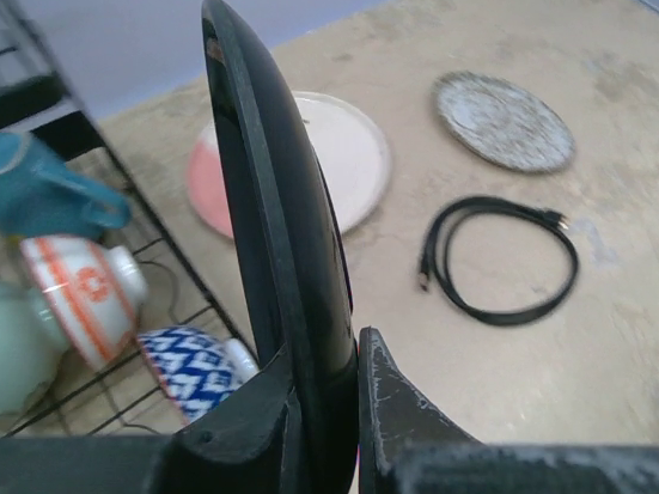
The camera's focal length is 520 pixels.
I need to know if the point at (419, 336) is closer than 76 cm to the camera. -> yes
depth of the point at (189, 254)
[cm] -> 50.5 cm
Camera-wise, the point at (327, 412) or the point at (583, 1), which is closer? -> the point at (327, 412)
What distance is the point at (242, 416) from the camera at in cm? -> 8.4 cm
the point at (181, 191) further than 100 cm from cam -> no
